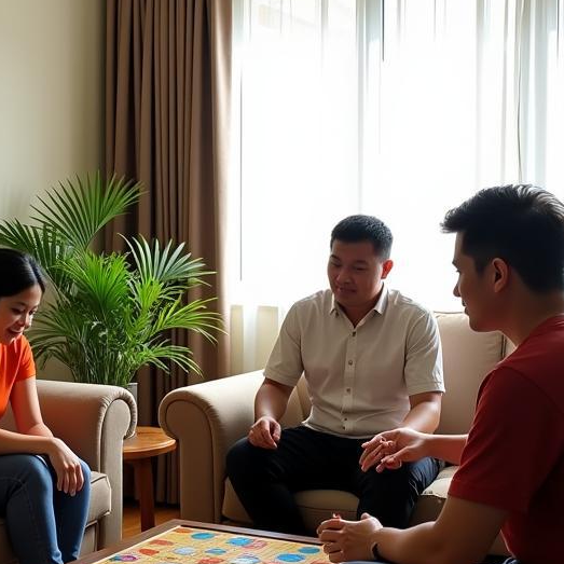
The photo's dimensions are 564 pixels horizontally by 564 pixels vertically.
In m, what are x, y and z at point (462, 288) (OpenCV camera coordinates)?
(0.30, 0.01, 1.91)

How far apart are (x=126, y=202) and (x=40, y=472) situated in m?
1.73

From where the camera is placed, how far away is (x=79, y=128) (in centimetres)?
473

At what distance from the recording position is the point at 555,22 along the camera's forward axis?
4064 mm

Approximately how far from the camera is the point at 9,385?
326cm

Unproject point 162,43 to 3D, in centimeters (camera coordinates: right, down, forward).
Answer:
(-49, -97, 463)

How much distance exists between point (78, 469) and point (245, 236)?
5.68 ft

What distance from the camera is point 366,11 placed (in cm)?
433

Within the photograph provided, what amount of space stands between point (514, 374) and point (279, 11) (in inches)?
120

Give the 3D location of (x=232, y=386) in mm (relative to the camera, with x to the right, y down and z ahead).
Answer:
(-157, 330, 3610)

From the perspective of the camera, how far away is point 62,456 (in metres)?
3.05

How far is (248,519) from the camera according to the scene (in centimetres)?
333

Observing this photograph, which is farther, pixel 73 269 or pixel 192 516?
pixel 73 269

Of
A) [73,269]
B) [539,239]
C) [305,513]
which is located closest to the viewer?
[539,239]

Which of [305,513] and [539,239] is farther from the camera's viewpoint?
[305,513]

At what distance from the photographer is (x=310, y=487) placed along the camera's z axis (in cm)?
330

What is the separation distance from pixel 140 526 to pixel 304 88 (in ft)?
5.85

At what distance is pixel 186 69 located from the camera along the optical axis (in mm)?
4588

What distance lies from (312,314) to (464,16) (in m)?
1.35

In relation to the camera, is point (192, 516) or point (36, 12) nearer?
point (192, 516)

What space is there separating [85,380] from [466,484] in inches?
105

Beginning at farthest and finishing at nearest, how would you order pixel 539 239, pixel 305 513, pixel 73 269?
pixel 73 269
pixel 305 513
pixel 539 239

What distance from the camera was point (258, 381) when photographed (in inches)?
149
